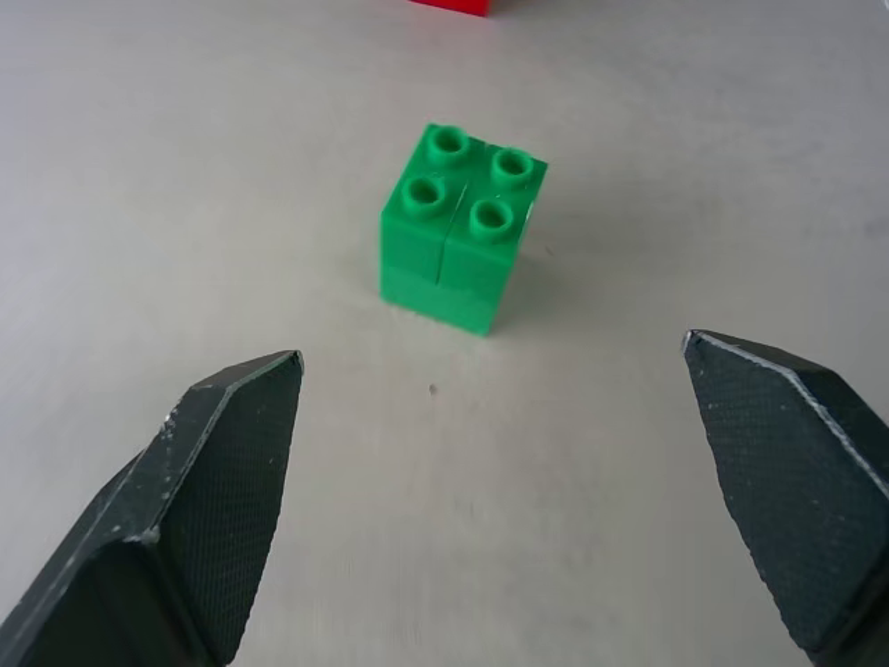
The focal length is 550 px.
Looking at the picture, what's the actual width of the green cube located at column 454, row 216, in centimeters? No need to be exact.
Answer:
My estimate is 3 cm.
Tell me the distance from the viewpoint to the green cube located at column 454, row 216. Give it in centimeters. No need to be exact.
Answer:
Estimated at 12 cm.
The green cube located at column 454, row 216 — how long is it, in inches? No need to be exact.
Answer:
It's 2 in long.
